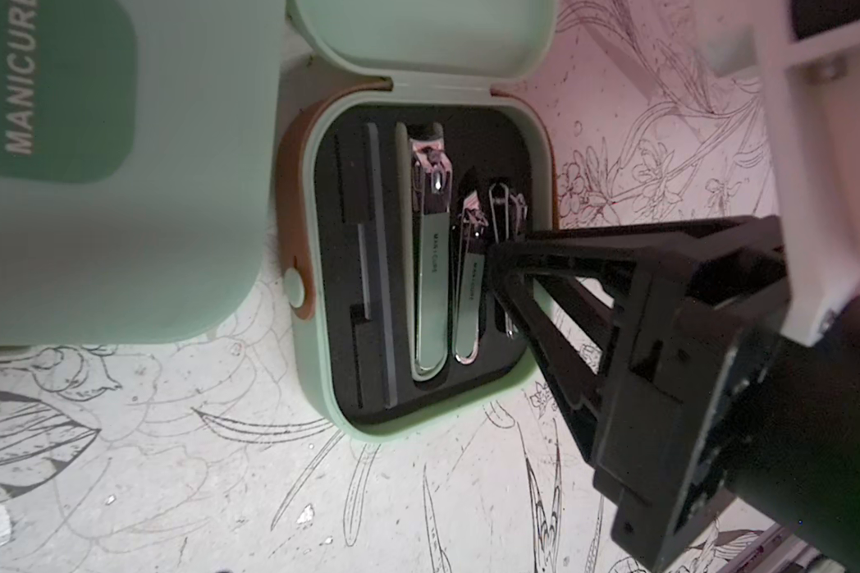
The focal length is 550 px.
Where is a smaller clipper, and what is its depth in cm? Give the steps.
Pixel: (471, 220)
Endpoints: (464, 363), (477, 190)
Apparent size = sqrt((477 - 464)^2 + (363 - 190)^2) = 173 px
Real size: about 6.2 cm
Depth = focal length * real size / apparent size = 550 * 6.2 / 173 = 19.7 cm
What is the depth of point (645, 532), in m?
0.130
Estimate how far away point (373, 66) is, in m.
0.172
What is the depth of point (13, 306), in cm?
11.4
